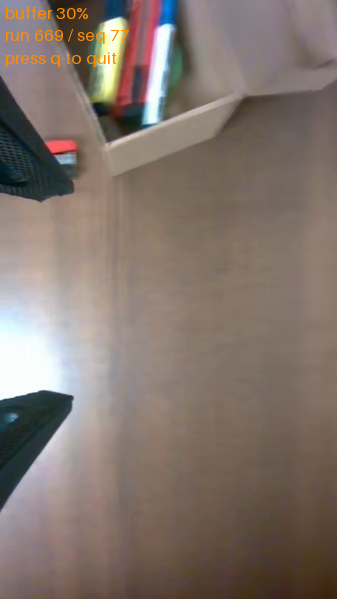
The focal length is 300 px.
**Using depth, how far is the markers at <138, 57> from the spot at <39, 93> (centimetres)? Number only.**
12.8

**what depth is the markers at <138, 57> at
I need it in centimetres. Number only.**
30.4

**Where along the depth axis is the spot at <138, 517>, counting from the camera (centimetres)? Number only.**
44.4

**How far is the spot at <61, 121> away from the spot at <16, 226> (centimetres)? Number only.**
13.6

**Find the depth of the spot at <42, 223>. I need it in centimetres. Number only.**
37.1

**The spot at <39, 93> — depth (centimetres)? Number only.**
35.0

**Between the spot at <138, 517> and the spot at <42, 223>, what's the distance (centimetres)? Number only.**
43.6

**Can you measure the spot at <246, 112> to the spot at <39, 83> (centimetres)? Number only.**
25.0

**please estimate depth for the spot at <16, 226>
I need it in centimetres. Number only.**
36.8

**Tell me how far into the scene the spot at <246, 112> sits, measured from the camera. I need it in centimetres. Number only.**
38.0

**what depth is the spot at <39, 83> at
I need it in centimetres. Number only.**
34.9

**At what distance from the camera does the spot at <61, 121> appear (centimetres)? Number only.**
35.7

